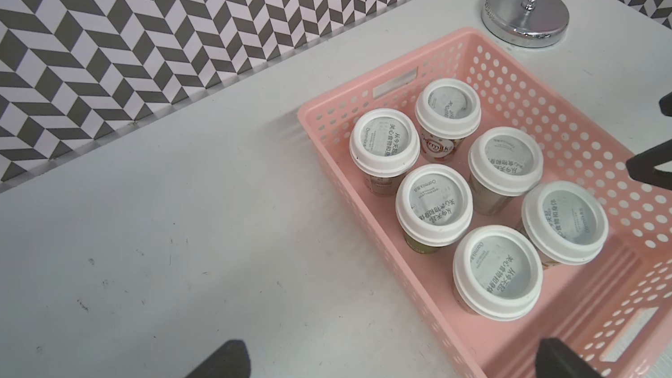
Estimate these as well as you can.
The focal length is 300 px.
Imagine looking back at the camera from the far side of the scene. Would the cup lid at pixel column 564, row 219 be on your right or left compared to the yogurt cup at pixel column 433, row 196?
Left.
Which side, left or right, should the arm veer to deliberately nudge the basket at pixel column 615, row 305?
Right.
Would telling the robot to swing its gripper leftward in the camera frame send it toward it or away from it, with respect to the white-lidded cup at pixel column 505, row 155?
Away from it.
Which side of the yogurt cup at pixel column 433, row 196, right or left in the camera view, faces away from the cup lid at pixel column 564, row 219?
Left.
